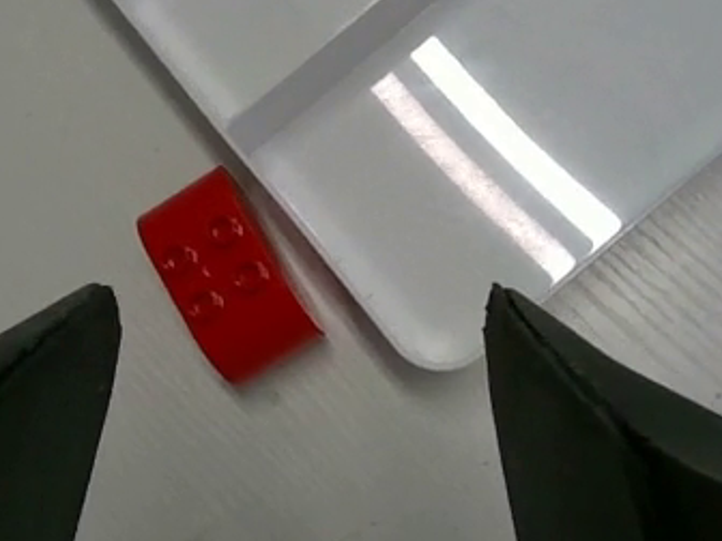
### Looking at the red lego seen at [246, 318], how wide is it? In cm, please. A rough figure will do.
Around 3 centimeters, I'd say.

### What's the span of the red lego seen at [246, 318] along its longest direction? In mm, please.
59 millimeters, roughly.

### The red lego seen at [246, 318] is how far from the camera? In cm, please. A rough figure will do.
Depth: 25 centimeters.

